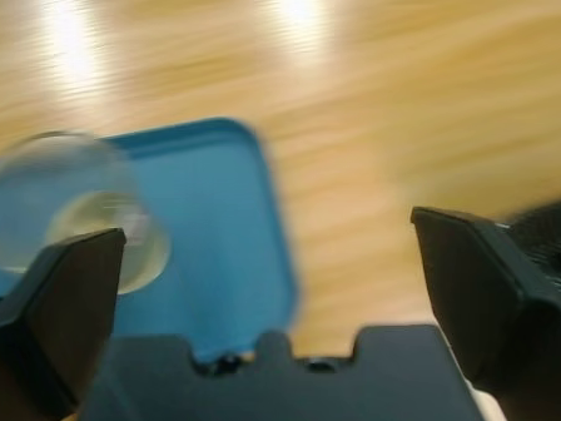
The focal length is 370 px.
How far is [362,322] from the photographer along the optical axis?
24.2 centimetres

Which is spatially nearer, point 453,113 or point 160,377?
point 160,377

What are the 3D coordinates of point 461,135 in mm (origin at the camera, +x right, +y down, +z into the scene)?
(137, -55, 297)

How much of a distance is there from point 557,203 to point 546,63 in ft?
0.459

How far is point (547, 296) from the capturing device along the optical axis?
0.072 m

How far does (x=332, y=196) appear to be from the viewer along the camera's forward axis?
27.3cm

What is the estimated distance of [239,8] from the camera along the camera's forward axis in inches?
12.82

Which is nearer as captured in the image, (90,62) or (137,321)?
(137,321)

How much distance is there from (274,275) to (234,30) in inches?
7.96

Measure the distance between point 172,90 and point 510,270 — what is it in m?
0.273

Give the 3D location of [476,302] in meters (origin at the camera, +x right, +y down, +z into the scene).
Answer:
(0.046, 0.021, 0.087)

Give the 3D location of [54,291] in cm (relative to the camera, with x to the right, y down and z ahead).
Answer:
(-4.9, 1.7, 7.7)

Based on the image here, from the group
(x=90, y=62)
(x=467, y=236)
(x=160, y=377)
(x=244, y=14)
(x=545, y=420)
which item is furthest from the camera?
(x=244, y=14)

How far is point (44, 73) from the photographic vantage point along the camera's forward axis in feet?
0.960

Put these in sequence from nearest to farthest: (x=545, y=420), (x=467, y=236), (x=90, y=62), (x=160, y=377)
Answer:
(x=160, y=377), (x=545, y=420), (x=467, y=236), (x=90, y=62)

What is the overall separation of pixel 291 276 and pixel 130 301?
0.353ft

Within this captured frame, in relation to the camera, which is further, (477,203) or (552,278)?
(477,203)

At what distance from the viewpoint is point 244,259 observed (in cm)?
25.0

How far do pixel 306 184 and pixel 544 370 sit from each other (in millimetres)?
212

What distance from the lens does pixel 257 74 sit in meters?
0.305

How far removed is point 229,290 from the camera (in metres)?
0.242

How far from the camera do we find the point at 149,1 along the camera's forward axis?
32.2 cm

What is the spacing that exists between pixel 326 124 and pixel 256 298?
0.467 ft
